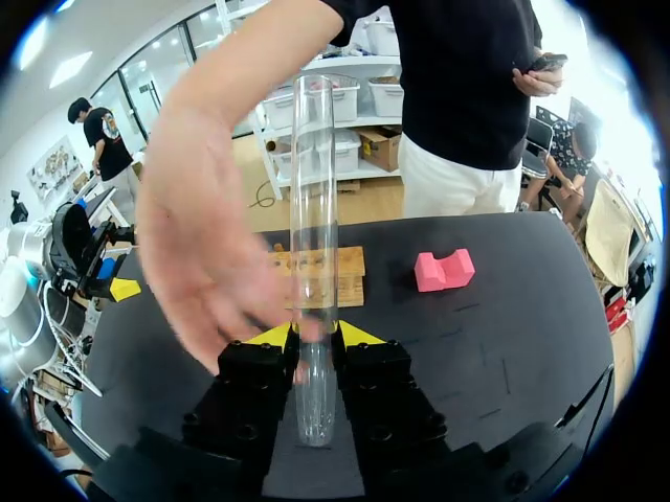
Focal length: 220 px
farther target (the spot at (318, 380), the spot at (273, 154)) = spot at (273, 154)
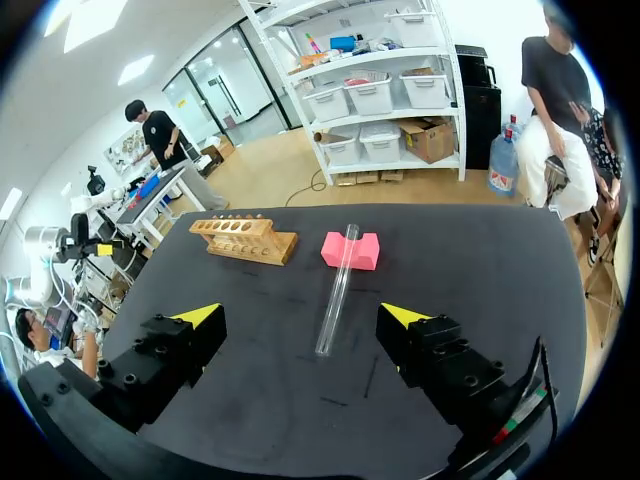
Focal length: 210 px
farther target (the spot at (363, 331), the spot at (467, 114)) = spot at (467, 114)
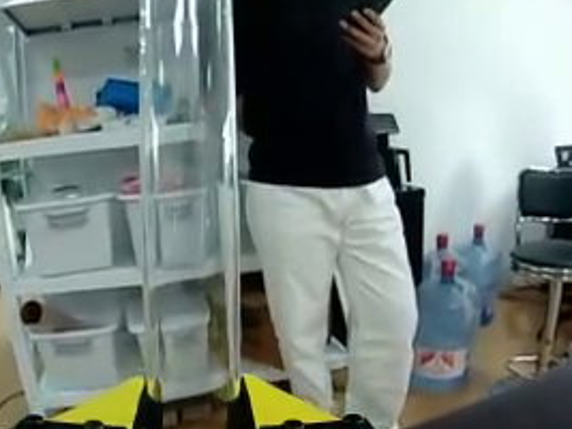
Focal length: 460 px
farther target (the spot at (163, 361), the spot at (95, 367)) = spot at (95, 367)
